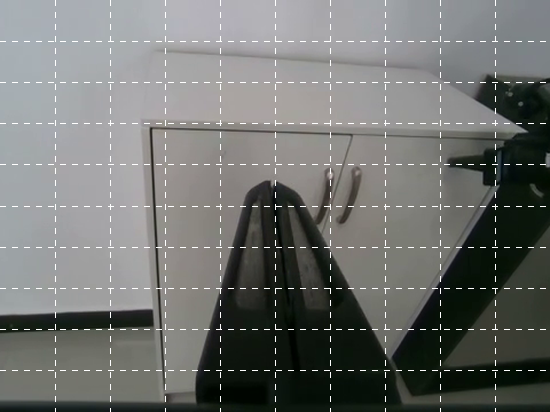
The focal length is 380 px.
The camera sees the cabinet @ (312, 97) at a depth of 49.8 cm.
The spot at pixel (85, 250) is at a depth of 79.4 cm.
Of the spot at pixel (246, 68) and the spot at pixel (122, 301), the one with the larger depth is the spot at pixel (122, 301).
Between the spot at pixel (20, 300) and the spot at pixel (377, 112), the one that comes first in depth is the spot at pixel (377, 112).
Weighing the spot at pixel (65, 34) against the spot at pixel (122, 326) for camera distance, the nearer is the spot at pixel (65, 34).
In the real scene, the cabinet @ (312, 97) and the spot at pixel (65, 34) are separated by 39.1 cm, point to point.
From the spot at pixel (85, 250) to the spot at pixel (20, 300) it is 23.8 cm.
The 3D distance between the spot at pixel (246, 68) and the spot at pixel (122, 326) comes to 75.0 cm.
